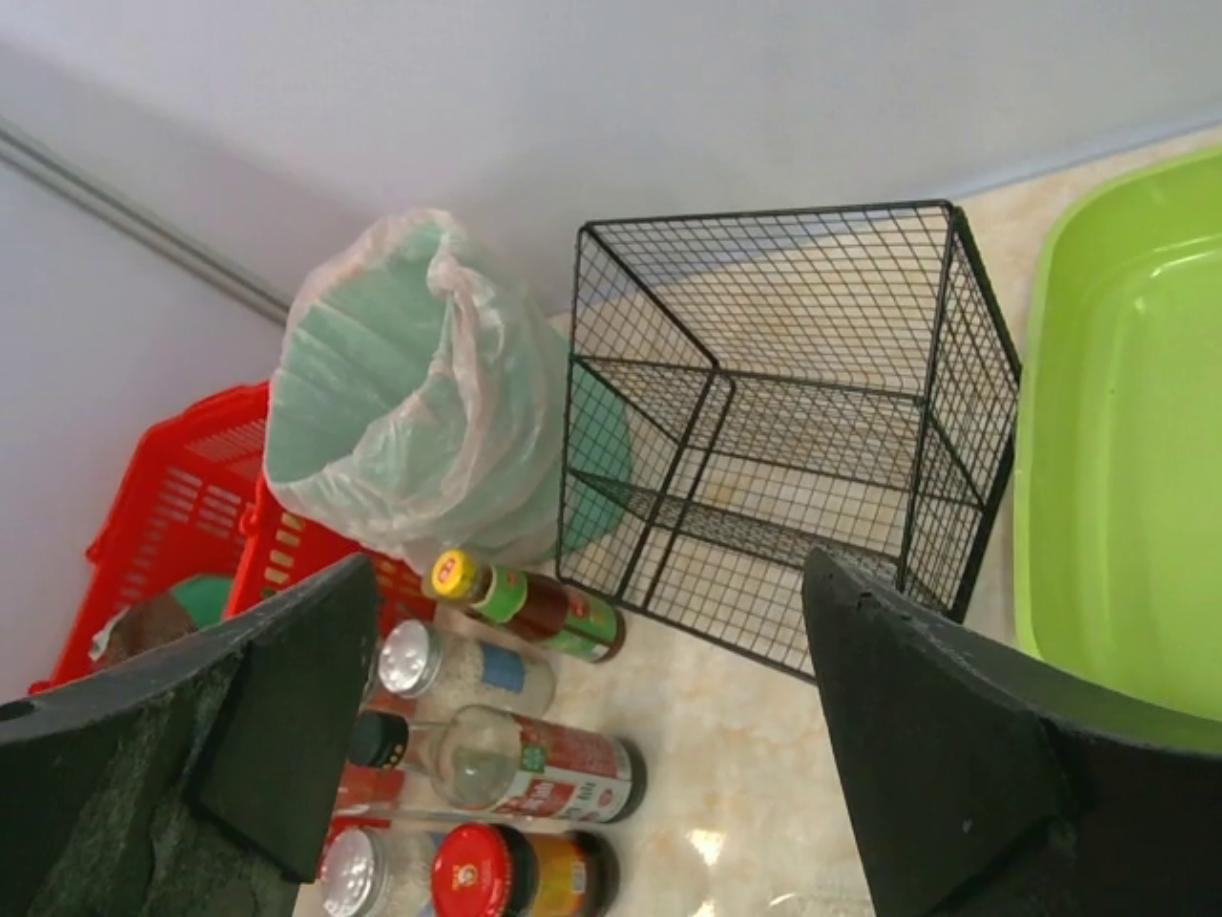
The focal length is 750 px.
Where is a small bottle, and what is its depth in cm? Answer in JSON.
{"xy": [554, 616], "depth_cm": 57.9}
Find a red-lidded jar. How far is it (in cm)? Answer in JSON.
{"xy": [493, 870], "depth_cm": 46.7}
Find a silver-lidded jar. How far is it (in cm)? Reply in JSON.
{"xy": [447, 669], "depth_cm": 57.2}
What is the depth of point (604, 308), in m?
0.84
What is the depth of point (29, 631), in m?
0.75
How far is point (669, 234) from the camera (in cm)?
75.4
